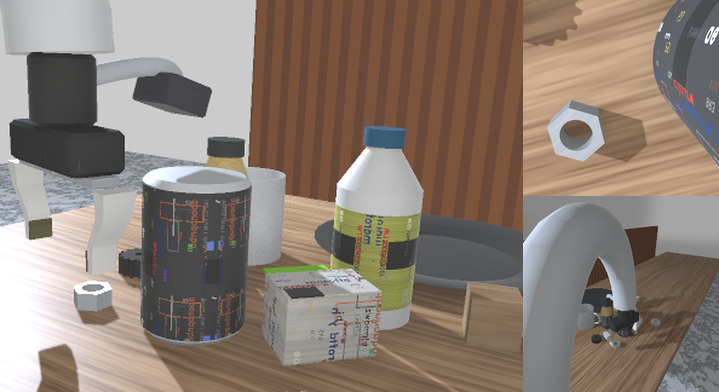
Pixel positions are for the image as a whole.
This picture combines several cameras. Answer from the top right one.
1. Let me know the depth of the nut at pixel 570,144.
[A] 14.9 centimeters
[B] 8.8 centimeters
A
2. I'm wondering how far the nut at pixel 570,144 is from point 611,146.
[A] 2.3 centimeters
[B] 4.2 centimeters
A
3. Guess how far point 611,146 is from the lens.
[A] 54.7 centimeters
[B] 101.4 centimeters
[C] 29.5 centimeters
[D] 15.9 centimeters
D
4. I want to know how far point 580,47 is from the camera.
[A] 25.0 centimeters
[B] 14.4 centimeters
B
